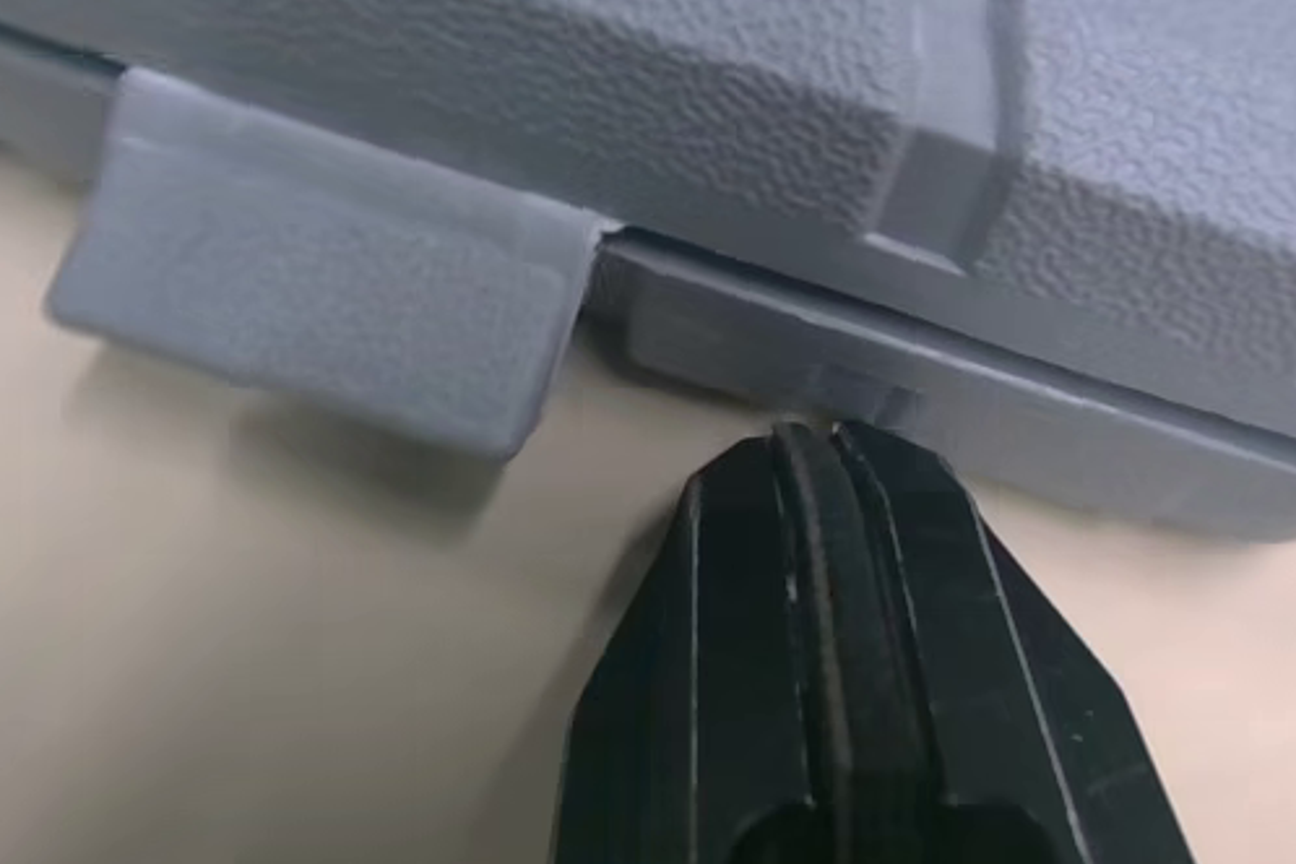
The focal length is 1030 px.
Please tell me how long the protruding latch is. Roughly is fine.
approx. 34 mm
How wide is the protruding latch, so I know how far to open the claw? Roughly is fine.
approx. 18 mm
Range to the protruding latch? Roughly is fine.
approx. 74 mm
